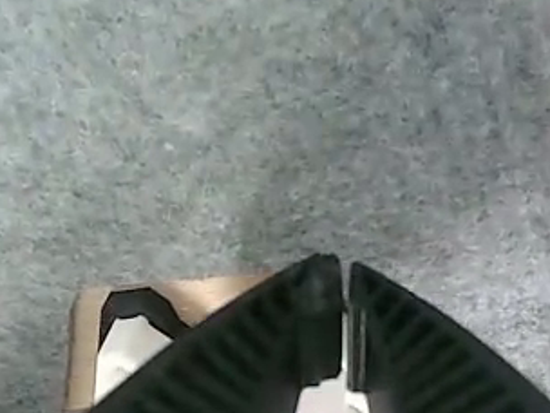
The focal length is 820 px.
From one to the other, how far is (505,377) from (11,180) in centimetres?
16.2

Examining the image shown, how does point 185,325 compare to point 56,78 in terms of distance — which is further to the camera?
point 185,325

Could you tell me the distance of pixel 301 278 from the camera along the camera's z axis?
0.418 ft

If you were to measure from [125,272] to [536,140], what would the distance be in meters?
0.122

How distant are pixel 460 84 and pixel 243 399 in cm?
10.1

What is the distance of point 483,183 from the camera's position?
19.6cm

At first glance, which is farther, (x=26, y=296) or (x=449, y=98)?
(x=26, y=296)

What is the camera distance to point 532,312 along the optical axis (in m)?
0.219

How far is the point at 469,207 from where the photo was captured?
201 mm

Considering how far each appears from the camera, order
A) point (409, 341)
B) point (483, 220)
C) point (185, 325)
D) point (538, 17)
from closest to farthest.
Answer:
point (409, 341) < point (538, 17) < point (483, 220) < point (185, 325)

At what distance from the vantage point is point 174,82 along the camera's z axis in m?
0.196

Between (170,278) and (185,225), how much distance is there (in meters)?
0.022

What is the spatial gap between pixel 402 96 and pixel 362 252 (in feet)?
0.166

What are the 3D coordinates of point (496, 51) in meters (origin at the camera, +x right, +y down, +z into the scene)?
(0.048, -0.033, 0.172)

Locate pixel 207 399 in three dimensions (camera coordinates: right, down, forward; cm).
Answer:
(-0.8, 2.3, 10.2)

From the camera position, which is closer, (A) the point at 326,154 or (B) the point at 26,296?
(A) the point at 326,154

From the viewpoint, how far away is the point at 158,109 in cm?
20.2

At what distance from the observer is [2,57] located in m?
0.202

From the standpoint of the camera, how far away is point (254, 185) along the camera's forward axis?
0.211 meters

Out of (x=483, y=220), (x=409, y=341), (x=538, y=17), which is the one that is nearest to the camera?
(x=409, y=341)

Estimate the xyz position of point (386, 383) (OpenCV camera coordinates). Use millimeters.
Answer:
(15, 23, 109)

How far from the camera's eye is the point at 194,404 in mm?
101
